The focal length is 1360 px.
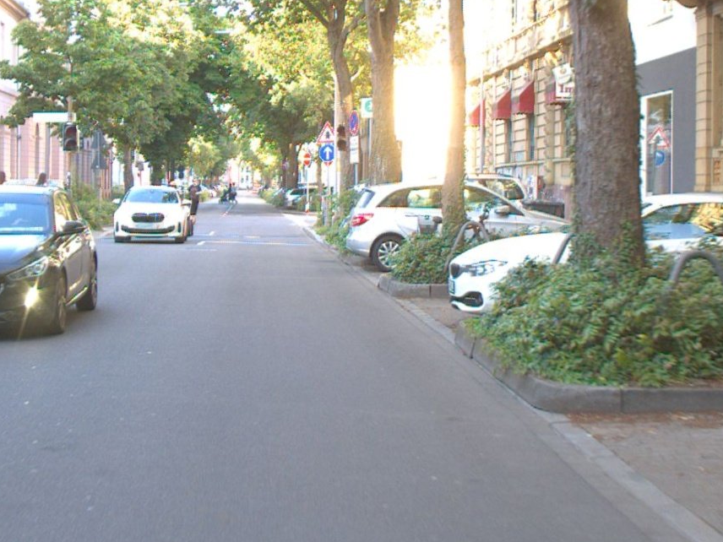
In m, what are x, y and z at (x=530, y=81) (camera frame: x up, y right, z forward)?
(5.43, 5.04, 41.17)

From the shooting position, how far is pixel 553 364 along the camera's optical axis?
9.86 meters

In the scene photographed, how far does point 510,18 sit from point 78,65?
713 inches

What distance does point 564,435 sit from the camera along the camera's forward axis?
27.8 ft

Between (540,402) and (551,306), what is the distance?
0.66 m

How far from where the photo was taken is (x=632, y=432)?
8542mm

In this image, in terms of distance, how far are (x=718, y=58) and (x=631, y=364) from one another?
17.2 meters

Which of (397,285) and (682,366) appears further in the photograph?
(397,285)

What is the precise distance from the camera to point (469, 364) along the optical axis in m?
11.6

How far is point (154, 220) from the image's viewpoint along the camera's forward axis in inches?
1352

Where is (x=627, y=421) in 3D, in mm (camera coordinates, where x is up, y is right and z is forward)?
(-904, 1678, 8865)

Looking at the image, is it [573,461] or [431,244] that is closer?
[573,461]

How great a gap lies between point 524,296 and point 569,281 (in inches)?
78.8

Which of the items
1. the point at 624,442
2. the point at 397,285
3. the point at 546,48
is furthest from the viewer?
the point at 546,48

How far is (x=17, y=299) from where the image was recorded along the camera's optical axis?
13.0m

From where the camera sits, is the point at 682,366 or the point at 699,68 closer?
the point at 682,366

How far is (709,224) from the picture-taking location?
14.7 meters

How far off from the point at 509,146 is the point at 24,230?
33.2 m

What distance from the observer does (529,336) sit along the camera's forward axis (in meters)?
10.2

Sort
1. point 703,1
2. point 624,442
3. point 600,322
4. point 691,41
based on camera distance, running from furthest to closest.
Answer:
point 691,41 > point 703,1 > point 600,322 > point 624,442

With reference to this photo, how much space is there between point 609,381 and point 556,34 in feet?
92.8

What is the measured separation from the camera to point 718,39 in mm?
25362

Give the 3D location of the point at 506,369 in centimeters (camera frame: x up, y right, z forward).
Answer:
(-72, 111, 1073)
